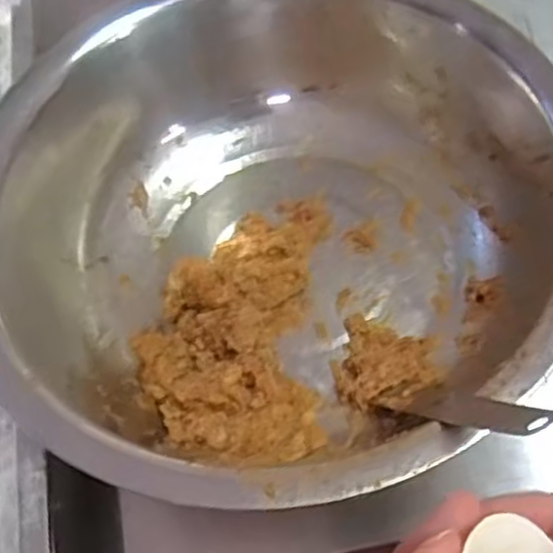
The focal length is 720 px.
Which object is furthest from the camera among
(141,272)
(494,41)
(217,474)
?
(141,272)

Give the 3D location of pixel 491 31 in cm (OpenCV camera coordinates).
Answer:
(10.8, -12.3, 35.6)

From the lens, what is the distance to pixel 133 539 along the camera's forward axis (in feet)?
1.275

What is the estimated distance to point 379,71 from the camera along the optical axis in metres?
0.418

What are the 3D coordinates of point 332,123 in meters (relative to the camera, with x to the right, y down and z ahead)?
(0.035, -0.092, 0.437)

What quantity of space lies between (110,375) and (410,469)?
16.1 cm

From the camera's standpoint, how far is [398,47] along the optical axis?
16.12 inches

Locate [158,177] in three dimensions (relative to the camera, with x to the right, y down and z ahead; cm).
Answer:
(-6.6, -5.6, 43.0)

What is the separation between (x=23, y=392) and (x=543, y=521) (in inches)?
7.94

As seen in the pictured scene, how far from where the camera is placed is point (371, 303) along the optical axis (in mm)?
383

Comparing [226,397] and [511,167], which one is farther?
[511,167]

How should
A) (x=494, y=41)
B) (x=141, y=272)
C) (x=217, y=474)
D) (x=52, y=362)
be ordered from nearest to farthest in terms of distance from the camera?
(x=217, y=474)
(x=52, y=362)
(x=494, y=41)
(x=141, y=272)

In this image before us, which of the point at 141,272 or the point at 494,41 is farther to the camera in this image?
the point at 141,272

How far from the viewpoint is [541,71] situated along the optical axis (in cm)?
34.0

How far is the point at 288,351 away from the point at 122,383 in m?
0.083

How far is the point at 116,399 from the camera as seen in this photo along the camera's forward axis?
0.343 meters

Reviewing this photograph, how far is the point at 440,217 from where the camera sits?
15.75 inches

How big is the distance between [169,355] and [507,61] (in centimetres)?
22.1

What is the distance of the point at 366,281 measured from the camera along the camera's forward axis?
38.9cm

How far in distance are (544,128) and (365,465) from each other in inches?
7.37

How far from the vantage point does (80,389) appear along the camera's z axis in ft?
1.042

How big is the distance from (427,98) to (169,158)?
15.4 cm

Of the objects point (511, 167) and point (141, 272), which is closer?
point (511, 167)
